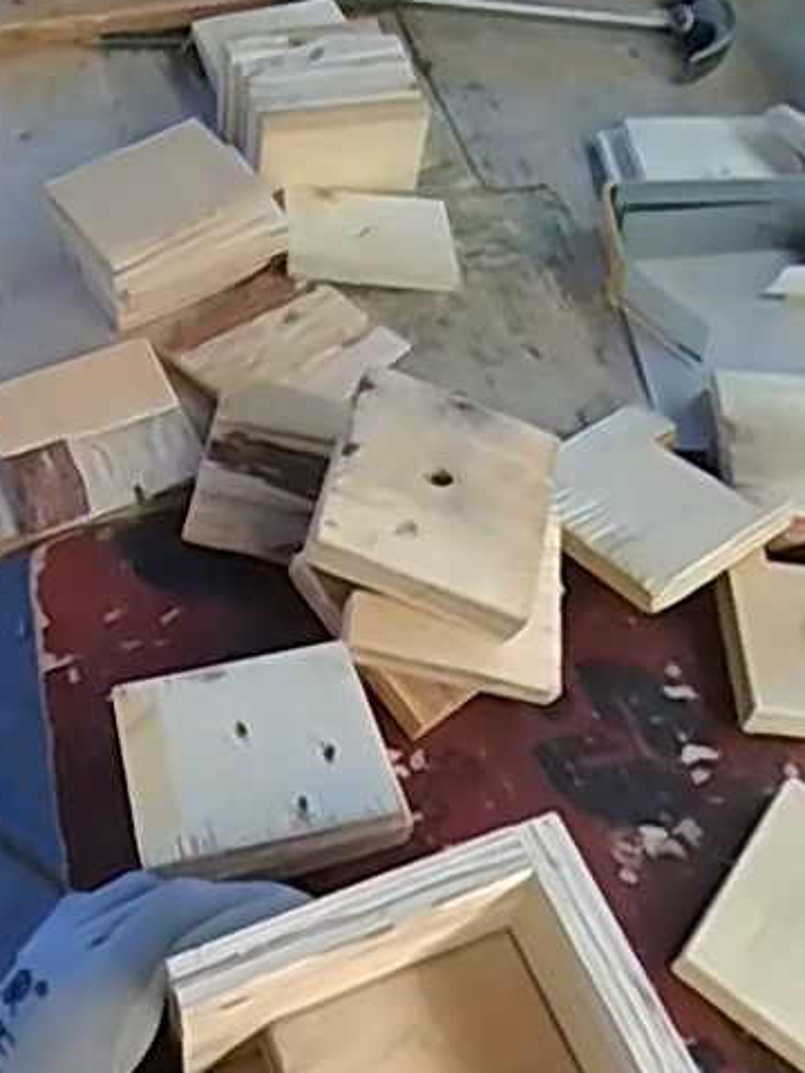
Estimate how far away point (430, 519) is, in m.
0.497
